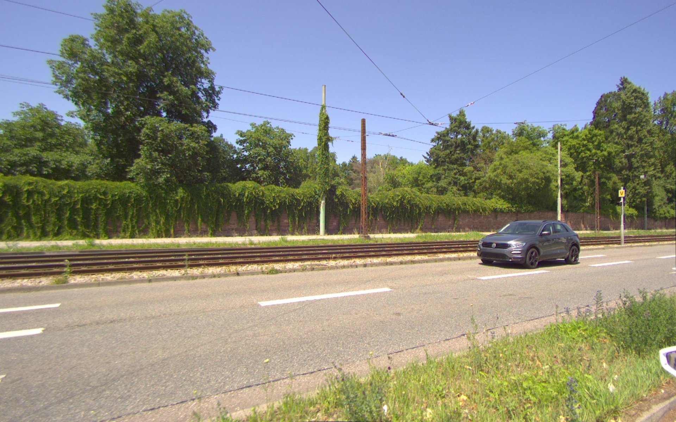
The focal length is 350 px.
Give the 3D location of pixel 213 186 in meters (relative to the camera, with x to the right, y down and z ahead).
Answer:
(-7.71, -1.58, 21.00)

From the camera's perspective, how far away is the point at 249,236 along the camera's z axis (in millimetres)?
20308

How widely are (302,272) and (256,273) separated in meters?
1.22

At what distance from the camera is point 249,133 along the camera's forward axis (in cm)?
2656

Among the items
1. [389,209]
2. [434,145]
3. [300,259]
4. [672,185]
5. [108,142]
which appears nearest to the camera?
[300,259]

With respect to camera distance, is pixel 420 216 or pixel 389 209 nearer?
pixel 389 209

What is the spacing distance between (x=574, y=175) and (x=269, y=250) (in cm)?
4158

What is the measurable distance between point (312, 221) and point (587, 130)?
39848 millimetres

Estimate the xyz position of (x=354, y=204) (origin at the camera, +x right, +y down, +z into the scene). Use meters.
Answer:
(1.03, -0.68, 26.47)

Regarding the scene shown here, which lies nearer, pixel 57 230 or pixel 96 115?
pixel 57 230

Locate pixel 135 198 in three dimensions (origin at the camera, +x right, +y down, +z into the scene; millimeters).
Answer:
(-11201, -788, 18923)

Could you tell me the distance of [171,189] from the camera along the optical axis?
64.9ft

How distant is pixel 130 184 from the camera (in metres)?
18.8

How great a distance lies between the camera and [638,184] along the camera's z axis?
2074 inches

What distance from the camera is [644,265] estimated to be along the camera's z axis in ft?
36.1

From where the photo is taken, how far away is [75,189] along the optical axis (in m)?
17.5

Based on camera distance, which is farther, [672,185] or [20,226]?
[672,185]

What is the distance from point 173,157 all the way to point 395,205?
1690cm

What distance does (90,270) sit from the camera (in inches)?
356

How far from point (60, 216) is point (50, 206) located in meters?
0.62

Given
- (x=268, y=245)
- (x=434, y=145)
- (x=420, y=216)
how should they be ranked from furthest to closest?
(x=434, y=145), (x=420, y=216), (x=268, y=245)

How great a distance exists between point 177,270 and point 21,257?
575 centimetres

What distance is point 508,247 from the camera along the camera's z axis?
38.9ft
